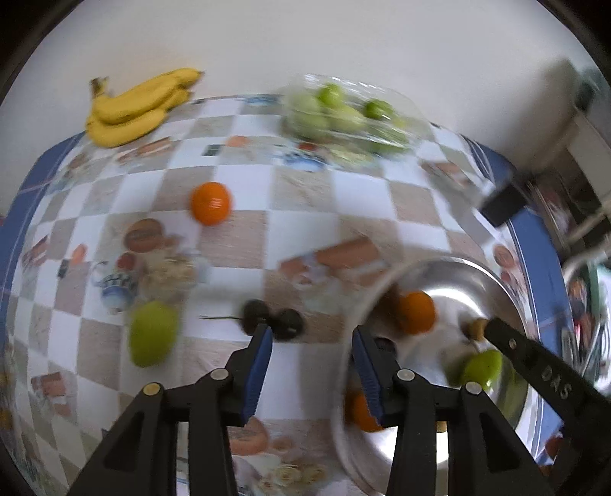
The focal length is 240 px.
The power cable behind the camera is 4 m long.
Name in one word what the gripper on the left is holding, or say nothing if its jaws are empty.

Nothing

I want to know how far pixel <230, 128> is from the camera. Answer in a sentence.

From where the picture was taken, pixel <230, 128> is about 10.7 inches away.

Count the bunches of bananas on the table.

There is one bunch of bananas.

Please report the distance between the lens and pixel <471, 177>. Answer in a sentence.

From the viewpoint of this photo, pixel <471, 177> is 11.9 inches away.

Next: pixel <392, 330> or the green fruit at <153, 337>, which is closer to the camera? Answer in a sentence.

Comparing how far pixel <392, 330> and the green fruit at <153, 337> are from the camera, the nearer is the green fruit at <153, 337>.

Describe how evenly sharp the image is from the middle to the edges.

The middle is fairly sharp, while the edges look softer and blurrier.

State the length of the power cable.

4 m

